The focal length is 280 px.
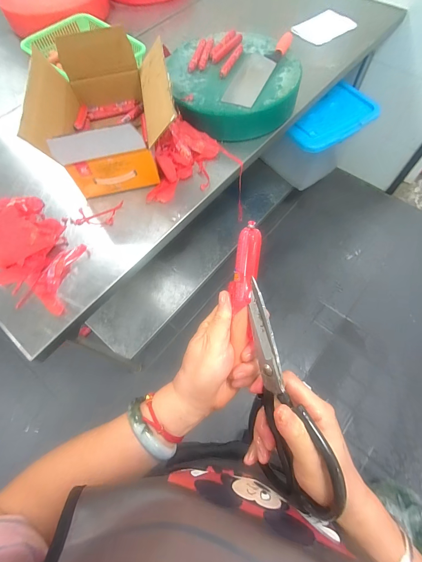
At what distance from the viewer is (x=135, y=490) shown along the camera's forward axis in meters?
0.212

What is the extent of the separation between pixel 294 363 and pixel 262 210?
0.790 meters

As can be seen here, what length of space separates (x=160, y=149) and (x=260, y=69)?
14.93 inches

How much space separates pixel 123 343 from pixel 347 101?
1.403 m

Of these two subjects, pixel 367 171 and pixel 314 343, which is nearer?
pixel 314 343

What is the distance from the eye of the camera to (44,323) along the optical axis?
0.596 m

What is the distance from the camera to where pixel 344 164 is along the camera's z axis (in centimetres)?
170.0

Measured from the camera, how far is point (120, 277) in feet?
2.107

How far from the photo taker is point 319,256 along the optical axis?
1.561 metres

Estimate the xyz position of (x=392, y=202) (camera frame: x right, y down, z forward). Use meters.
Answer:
(1.036, -0.447, 1.576)

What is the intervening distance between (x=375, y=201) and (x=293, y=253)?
21.68 inches

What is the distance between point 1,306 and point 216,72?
2.766 ft

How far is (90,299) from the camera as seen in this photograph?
0.619 metres

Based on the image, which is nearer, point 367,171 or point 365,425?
point 365,425

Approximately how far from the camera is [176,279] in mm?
1290

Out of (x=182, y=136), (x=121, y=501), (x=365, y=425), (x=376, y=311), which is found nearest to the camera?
(x=121, y=501)

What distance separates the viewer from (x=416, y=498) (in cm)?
94.1

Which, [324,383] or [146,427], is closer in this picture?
[146,427]

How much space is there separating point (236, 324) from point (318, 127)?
4.114 feet

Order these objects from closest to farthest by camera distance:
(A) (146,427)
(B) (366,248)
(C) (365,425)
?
(A) (146,427) < (C) (365,425) < (B) (366,248)

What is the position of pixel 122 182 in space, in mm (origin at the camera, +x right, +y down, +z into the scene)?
(-229, -254, 710)

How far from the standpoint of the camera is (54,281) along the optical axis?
63.2 centimetres

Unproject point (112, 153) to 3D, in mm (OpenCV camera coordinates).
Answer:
(-225, -291, 630)
